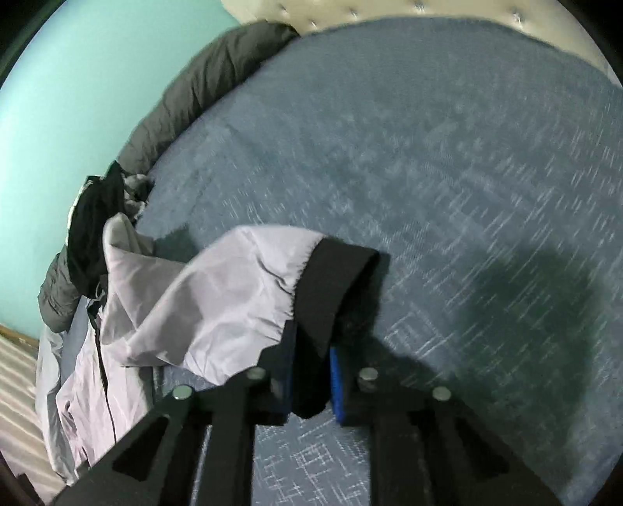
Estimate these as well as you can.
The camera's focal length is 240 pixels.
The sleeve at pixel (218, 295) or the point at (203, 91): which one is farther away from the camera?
The point at (203, 91).
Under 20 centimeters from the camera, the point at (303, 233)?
Yes.
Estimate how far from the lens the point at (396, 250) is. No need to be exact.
Roughly 12 centimeters.
